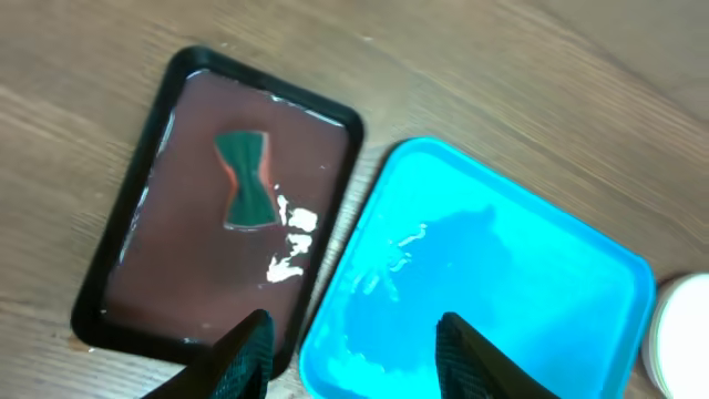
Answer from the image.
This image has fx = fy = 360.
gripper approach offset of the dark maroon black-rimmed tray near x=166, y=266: 20.5 cm
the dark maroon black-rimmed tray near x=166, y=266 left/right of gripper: left
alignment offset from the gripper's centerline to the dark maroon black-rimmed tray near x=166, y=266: left by 17.9 cm, down by 13.3 cm
